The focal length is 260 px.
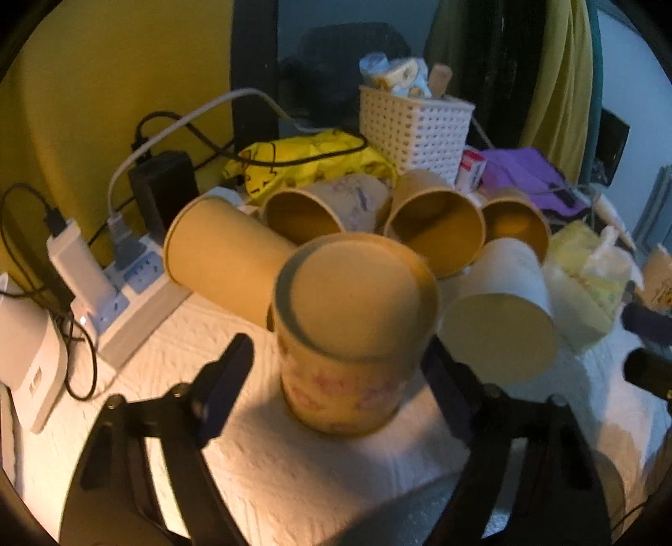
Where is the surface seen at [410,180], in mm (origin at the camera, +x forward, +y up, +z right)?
(187, 72, 60)

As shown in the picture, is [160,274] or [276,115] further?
[276,115]

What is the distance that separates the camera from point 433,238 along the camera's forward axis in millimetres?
209

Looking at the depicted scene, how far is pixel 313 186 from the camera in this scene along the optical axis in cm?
15.1

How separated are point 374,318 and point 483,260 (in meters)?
0.10

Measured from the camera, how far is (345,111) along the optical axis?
0.34 meters

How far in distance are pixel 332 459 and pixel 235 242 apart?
0.418 ft

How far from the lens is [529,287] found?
9.9 centimetres

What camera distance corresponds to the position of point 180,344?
0.15m

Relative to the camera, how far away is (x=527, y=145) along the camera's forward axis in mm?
618

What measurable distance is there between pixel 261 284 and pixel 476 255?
14.8 centimetres

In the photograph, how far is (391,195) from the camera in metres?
0.20

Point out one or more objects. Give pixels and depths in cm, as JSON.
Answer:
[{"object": "flower-print paper cup", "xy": [349, 335], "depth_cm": 7.0}]

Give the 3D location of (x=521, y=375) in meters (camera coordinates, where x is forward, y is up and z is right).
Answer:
(0.110, -0.059, 0.107)

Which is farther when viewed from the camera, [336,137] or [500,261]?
[336,137]

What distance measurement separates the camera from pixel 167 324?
15.4 centimetres

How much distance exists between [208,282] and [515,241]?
201mm

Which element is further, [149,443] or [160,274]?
[160,274]
